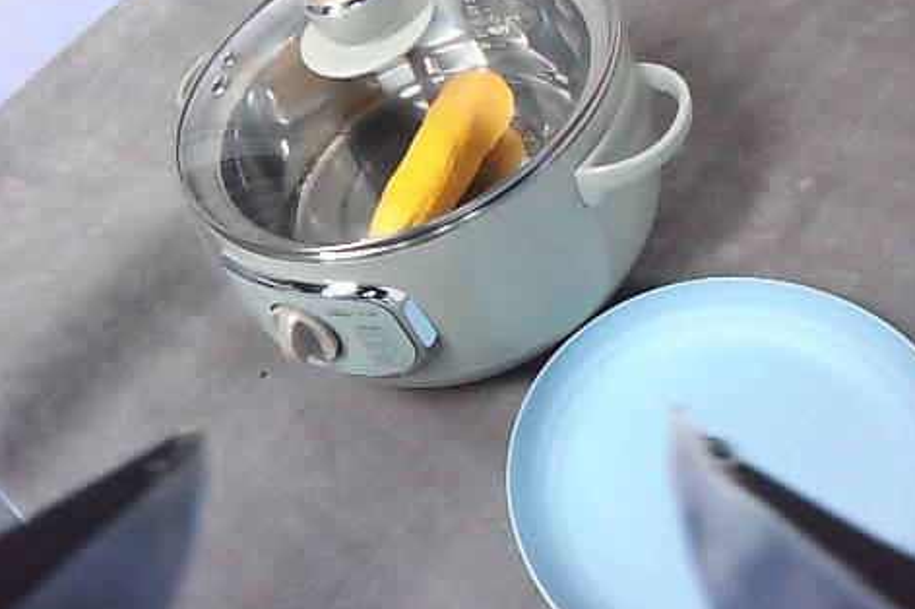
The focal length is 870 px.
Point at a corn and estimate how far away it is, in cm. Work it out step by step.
Position in the image: (470, 115)
Endpoints: (413, 141), (471, 180)
Size in pixels = √((471 - 413)² + (180 - 141)²) = 70 px
Physical size ≈ 3.9 cm
Distance = focal length × physical size / size in pixels = 870 × 3.9 / 70 = 48.5 cm
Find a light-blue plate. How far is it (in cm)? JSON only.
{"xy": [784, 371], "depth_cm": 42.1}
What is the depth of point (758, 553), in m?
0.106
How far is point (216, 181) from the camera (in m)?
0.452
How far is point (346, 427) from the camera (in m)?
0.493
